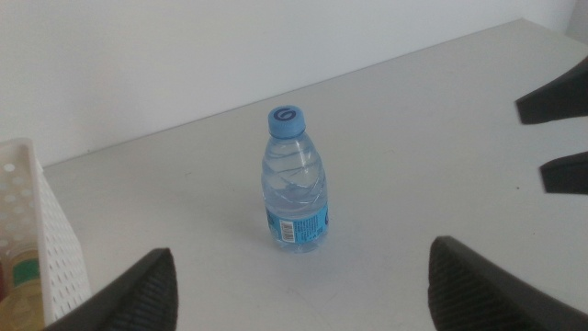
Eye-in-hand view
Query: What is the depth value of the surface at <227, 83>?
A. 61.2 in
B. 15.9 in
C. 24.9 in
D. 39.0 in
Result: C
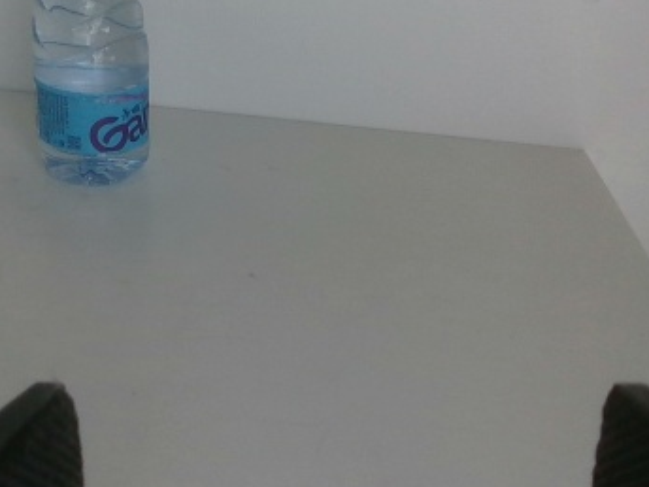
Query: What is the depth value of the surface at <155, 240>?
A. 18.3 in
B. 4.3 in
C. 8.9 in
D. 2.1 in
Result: A
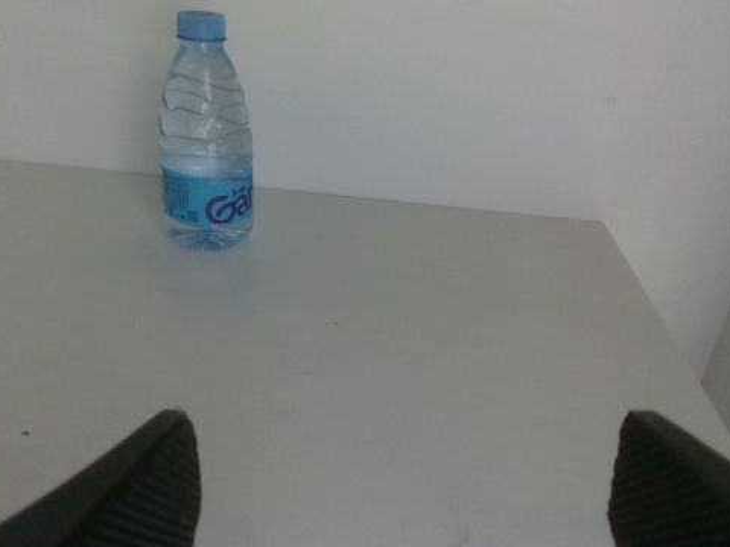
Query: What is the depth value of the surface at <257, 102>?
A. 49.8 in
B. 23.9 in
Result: B
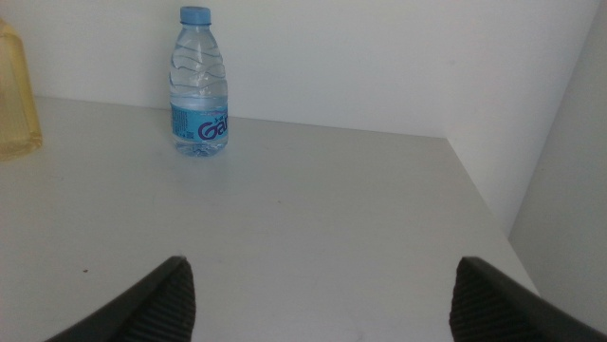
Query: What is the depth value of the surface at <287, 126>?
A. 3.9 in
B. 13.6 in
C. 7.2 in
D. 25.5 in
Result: D
